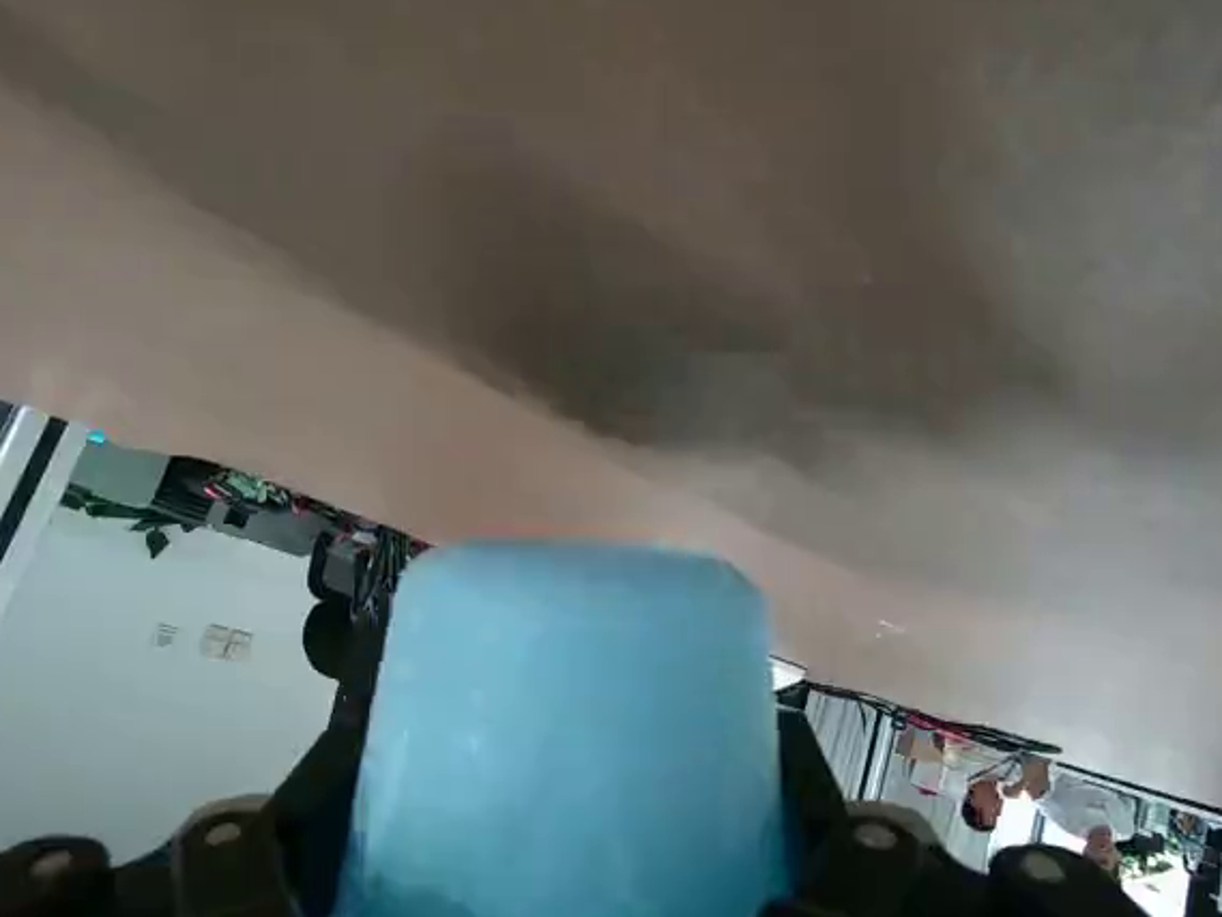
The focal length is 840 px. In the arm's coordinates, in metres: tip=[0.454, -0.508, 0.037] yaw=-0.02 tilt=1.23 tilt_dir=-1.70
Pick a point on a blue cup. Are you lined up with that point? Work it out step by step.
Blue cup: at (565, 757)
Going straight down, the gripper lands at: (666, 460)
Gap right in the picture ≈ 0.001 m
Gap up in the picture ≈ 0.061 m (as if seen from straight overhead; perspective puts the point's pixel below the landing spot)
Picture right, in the arm's axes = (cos(yaw), sin(yaw)) = (cos(-0.02), sin(-0.02)) = (1.000, -0.020)
Picture up, in the arm's axes = (-sin(yaw), cos(yaw)) = (0.020, 1.000)
Move = gap right × picture right + gap up × picture up = 0.001 × (1.000, -0.020) + 0.061 × (0.020, 1.000) = (0.002, 0.061) m
Target = tip + move = (0.454, -0.508) + (0.002, 0.061) = (0.456, -0.447) m
Length of the move = √(0.002² + 0.061²) = 0.061 m
Lined up (within 0.02 m)? 0.061 ≥ 0.02, so no
